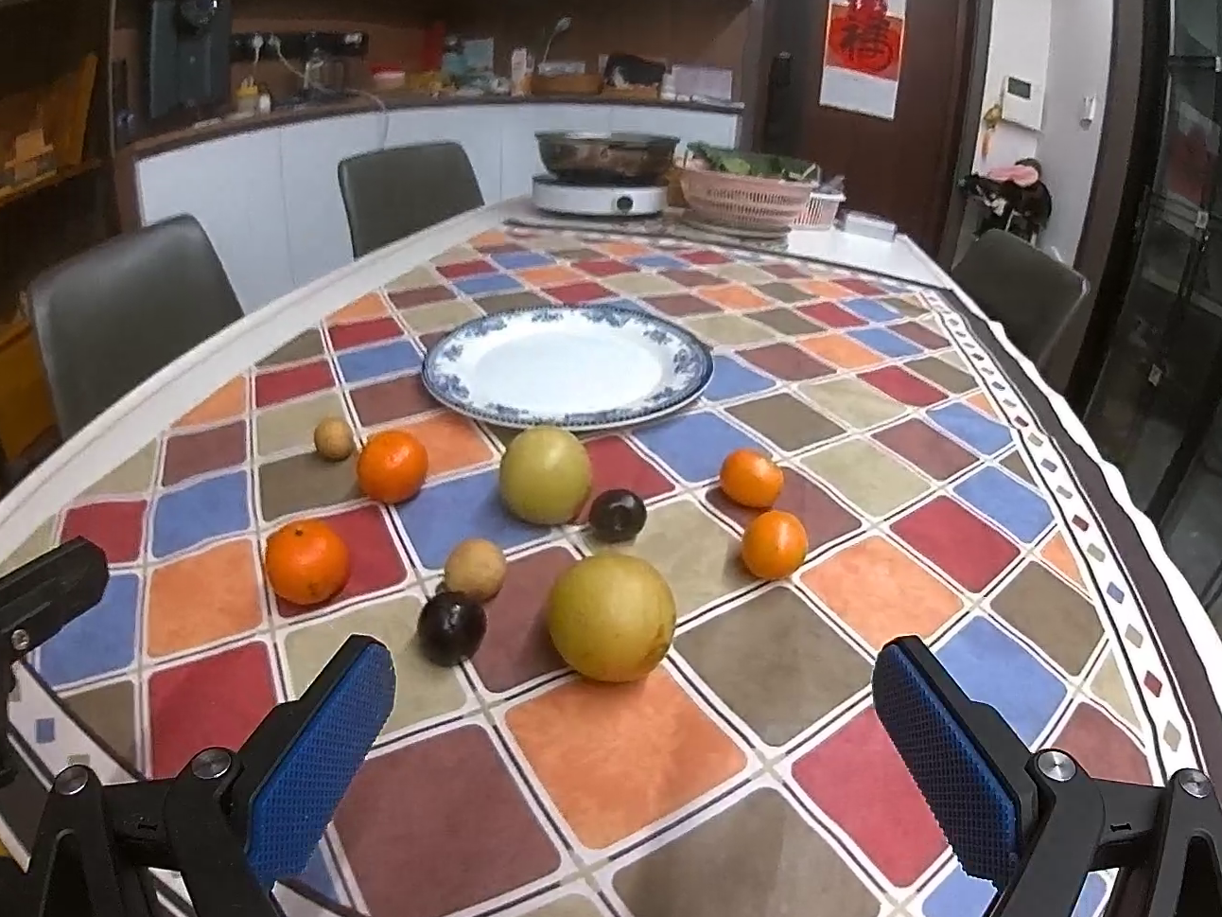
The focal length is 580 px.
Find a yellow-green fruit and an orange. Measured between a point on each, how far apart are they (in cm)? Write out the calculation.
Yellow-green fruit: at (612, 615), depth ≈ 19.9 cm
Orange: at (391, 466), depth ≈ 28.1 cm
Difference in the image plane ≈ 12.8 cm
Depth difference = 28.1 - 19.9 = 8.2 cm
Distance = √(difference in the image plane² + depth difference²) = √(12.8² + 8.2²) = 15.2 cm
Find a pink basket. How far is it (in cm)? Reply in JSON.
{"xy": [717, 196], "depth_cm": 84.1}
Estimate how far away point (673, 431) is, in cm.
37.7
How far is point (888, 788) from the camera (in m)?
0.179
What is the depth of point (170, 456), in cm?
31.5
